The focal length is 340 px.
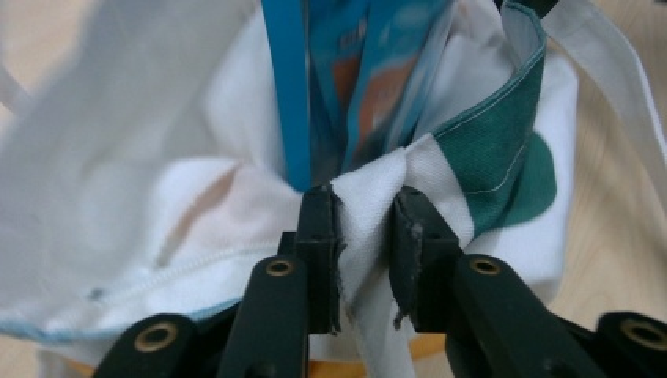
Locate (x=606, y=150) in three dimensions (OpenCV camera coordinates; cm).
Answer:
(17.7, -2.5, 22.0)

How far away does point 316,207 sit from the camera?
91 mm

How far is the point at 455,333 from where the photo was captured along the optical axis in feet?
0.219

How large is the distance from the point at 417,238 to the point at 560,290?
0.439ft

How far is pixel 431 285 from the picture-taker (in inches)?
2.85

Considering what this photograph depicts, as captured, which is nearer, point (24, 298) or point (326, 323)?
point (326, 323)

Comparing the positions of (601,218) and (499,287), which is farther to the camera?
(601,218)

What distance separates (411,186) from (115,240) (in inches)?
5.62

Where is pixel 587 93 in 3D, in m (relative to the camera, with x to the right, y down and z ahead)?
(0.190, -0.071, 0.253)

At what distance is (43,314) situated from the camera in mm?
134

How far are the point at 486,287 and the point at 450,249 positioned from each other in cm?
1.2

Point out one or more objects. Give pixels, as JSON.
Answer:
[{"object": "pouch", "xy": [346, 87]}]

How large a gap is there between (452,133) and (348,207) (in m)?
0.038

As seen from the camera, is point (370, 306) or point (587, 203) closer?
point (370, 306)

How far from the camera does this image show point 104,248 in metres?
0.162

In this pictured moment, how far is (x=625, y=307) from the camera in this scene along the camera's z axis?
0.526 ft

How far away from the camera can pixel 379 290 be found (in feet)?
0.304

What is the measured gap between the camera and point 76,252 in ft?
0.529
